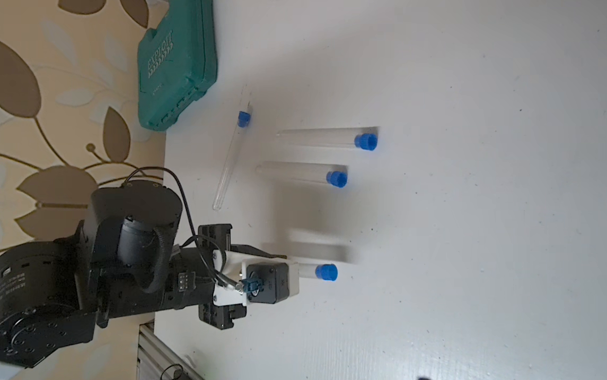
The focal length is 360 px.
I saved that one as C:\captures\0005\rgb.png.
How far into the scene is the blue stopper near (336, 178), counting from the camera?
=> About 15.1 inches from the camera.
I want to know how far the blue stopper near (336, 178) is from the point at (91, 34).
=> 25.6 inches or so.
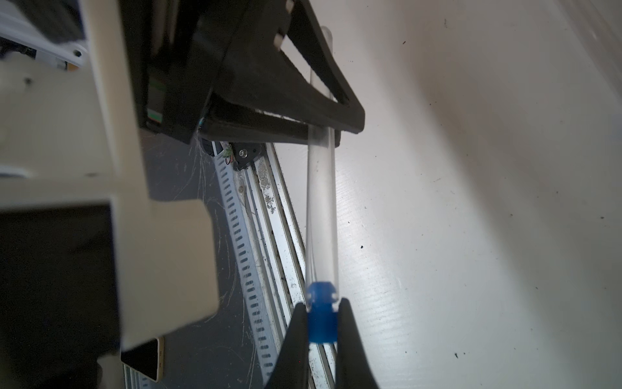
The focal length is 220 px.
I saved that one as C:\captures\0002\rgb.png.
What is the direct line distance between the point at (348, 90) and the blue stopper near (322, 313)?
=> It comes to 4.6 inches.
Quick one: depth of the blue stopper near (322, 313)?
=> That's 3.5 inches.
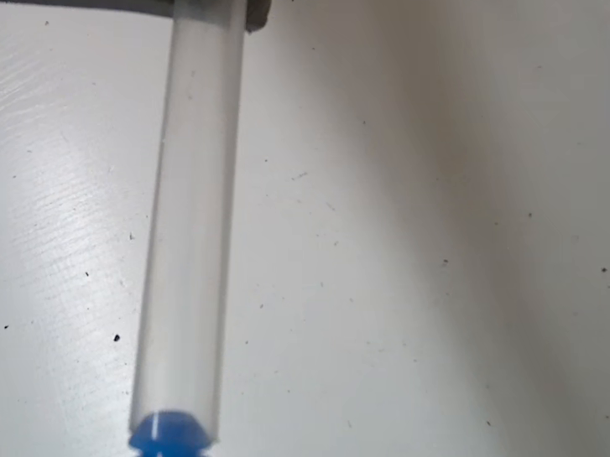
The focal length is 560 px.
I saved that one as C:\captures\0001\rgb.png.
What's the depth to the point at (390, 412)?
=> 9.8 inches or so.
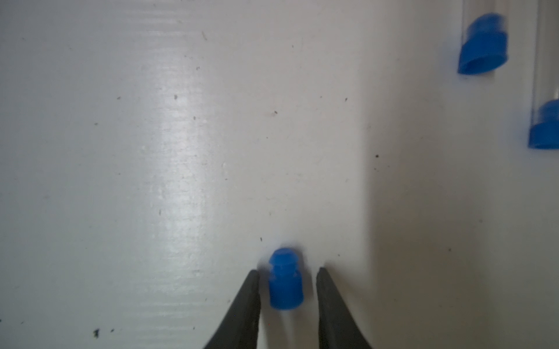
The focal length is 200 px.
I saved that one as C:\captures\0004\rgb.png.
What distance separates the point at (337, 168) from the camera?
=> It's roughly 3.8 inches from the lens.
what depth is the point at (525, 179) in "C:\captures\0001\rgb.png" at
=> 10.0 inches or so.
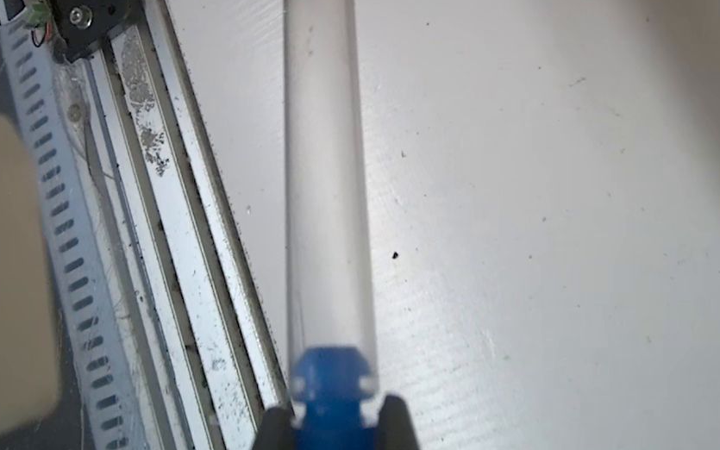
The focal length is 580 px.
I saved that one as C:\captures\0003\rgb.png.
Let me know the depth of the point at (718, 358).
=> Somewhere near 9.3 inches.
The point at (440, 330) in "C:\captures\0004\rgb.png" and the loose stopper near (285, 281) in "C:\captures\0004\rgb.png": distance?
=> They're about 3.5 inches apart.
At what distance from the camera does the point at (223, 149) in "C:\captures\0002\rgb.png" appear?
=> Somewhere near 15.0 inches.
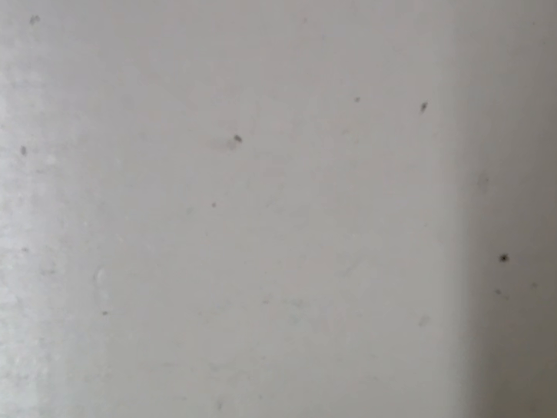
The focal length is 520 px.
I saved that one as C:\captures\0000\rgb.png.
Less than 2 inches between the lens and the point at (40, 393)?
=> No.
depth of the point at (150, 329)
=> Close to 3.6 inches.
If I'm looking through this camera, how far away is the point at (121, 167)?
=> That's 3.8 inches.
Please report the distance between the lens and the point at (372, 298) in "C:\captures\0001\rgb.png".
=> Its depth is about 9.9 inches.
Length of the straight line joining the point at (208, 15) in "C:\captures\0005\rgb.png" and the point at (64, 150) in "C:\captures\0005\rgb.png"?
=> Approximately 15.3 inches.
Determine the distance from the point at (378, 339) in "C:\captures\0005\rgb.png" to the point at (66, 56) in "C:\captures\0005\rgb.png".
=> Best guess: 29.6 inches.
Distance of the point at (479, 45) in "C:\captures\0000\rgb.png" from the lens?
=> About 4.1 inches from the camera.
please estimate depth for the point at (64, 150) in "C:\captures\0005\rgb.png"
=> I'd estimate 27.3 inches.
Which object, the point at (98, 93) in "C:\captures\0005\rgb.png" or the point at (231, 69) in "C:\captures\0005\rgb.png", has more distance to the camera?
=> The point at (98, 93) in "C:\captures\0005\rgb.png" sits farther back.
